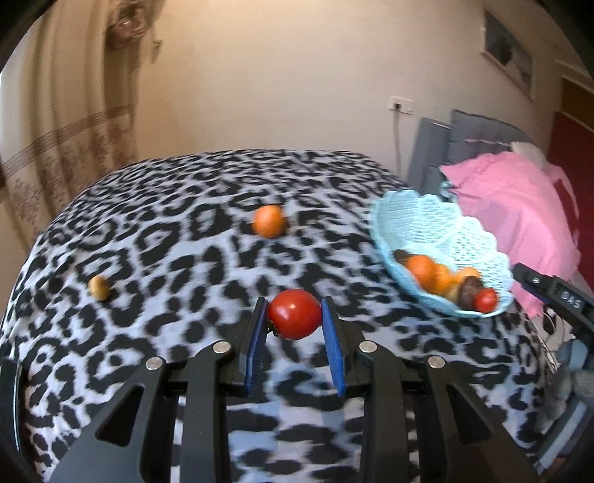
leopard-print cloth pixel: (167, 230)
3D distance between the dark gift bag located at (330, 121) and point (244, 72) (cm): dark gift bag not found
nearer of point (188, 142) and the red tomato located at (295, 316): red tomato located at (295, 316)
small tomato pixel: (486, 300)
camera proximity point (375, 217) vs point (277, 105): point (375, 217)
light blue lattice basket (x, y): (420, 212)
